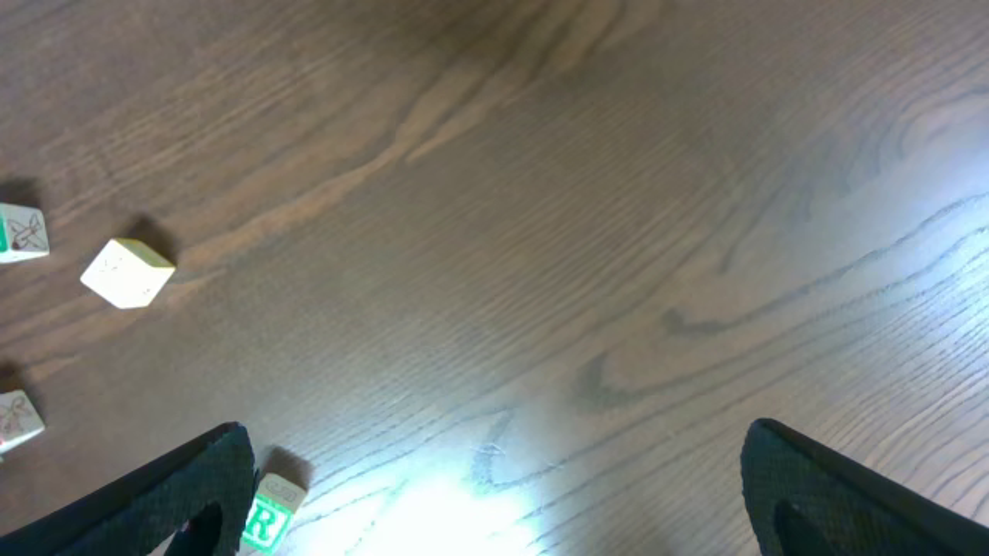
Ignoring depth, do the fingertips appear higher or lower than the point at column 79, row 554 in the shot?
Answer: Higher.
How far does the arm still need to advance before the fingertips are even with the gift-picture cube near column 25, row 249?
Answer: 20.4 cm.
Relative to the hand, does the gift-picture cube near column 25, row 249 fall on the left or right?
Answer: Left.
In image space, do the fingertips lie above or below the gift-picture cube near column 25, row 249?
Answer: Below.
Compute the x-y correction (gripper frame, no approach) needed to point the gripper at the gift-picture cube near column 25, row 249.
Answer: Left by 28.0 cm / down by 3.8 cm.
